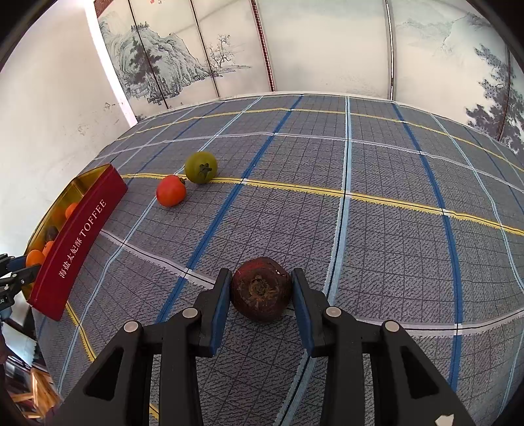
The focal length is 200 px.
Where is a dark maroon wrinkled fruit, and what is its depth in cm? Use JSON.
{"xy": [261, 288], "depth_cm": 10.4}
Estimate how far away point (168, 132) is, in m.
0.400
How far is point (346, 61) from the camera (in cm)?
52.2
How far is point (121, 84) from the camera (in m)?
1.136
